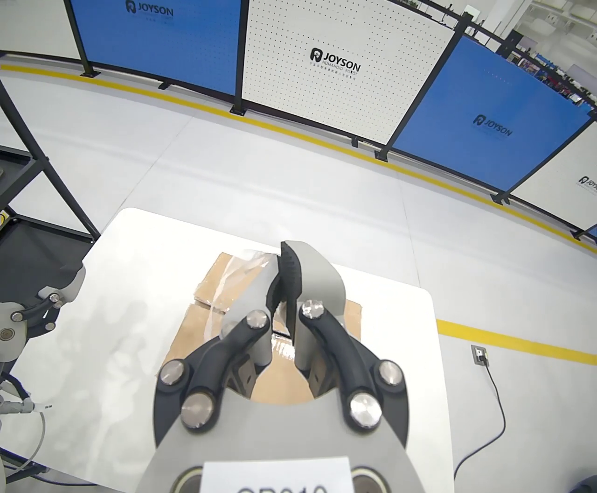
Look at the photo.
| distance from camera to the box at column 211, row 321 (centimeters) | 36.6 |
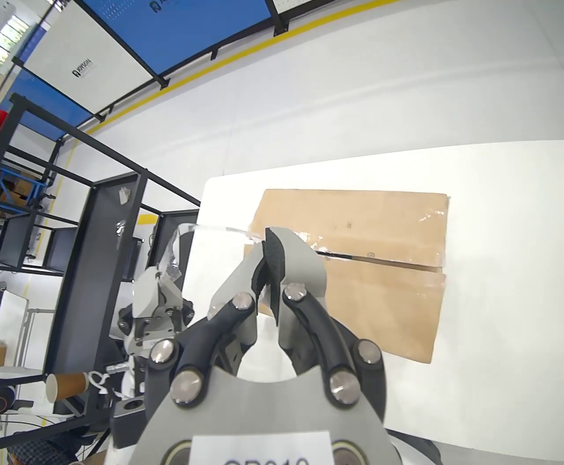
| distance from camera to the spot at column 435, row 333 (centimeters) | 26.4 |
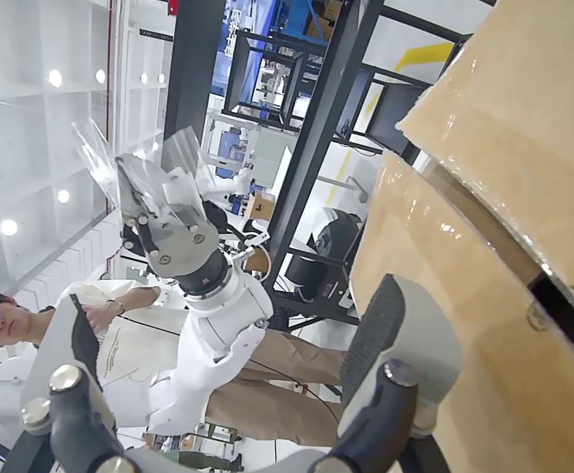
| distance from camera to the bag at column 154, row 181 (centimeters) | 23.3 |
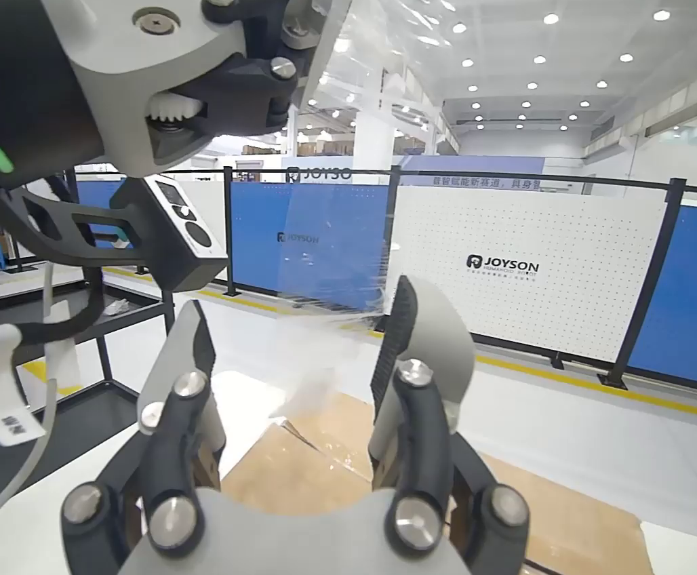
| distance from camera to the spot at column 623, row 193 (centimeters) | 184.3 |
